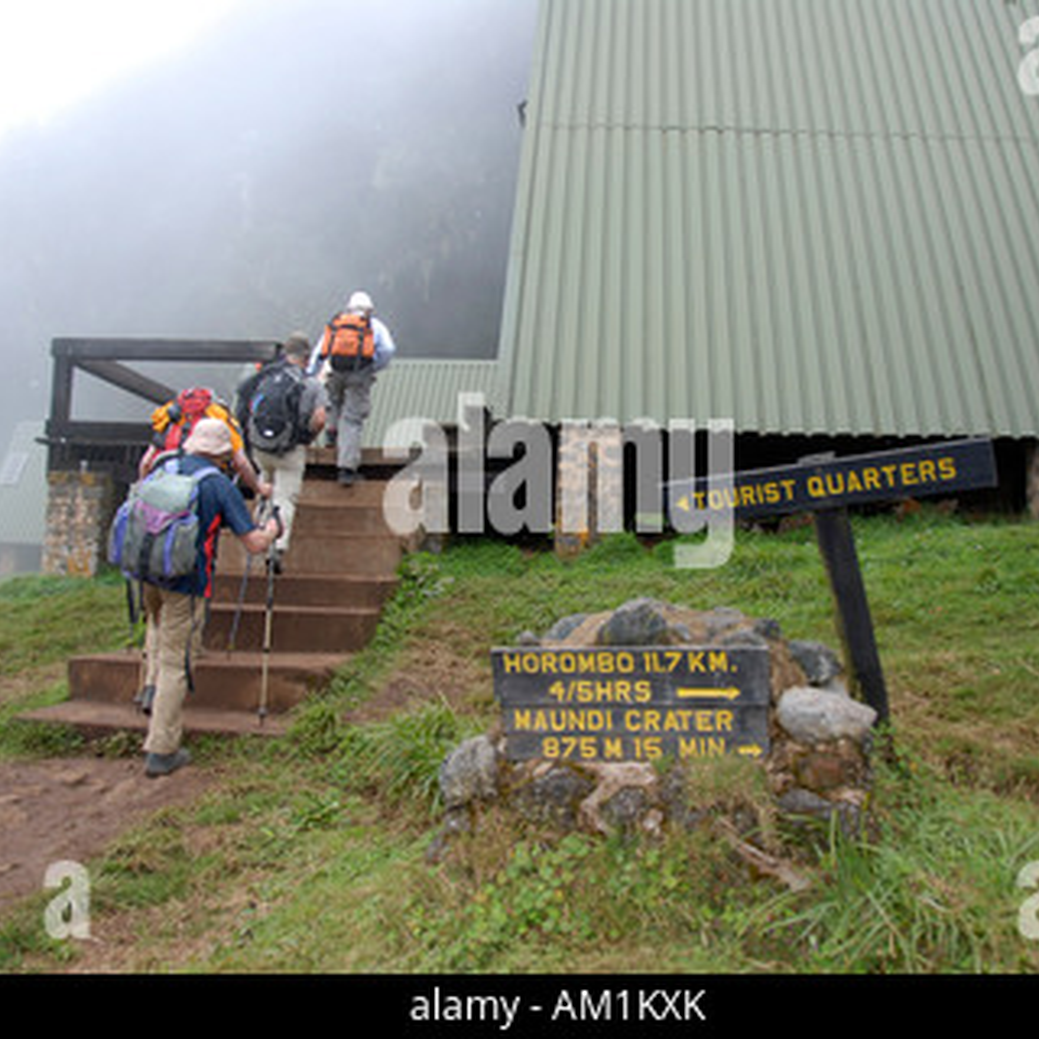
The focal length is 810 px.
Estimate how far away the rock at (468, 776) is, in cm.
361.9
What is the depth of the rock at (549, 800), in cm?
348.9
